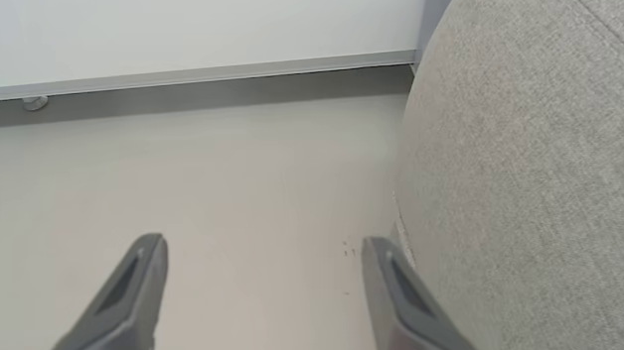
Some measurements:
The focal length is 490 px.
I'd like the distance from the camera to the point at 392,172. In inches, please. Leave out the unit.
23.7

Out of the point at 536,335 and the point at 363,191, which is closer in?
point at 536,335

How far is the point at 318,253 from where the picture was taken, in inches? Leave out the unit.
20.5

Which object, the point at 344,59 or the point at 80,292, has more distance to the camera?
point at 344,59

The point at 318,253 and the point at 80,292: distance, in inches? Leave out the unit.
10.1

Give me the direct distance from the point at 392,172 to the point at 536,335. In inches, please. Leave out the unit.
15.7

